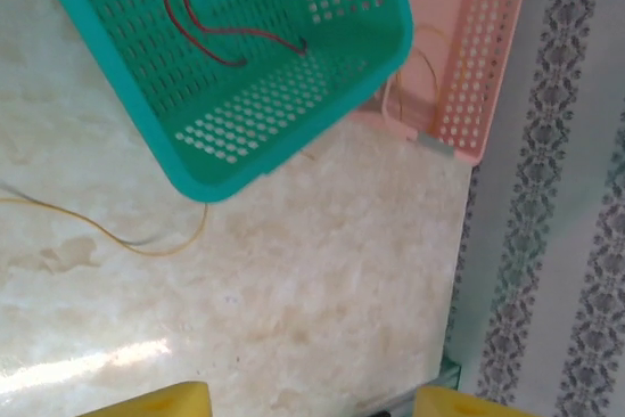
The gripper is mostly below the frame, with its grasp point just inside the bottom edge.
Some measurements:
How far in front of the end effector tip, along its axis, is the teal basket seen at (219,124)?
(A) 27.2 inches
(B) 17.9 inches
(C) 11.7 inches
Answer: C
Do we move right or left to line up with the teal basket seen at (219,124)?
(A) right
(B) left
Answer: B
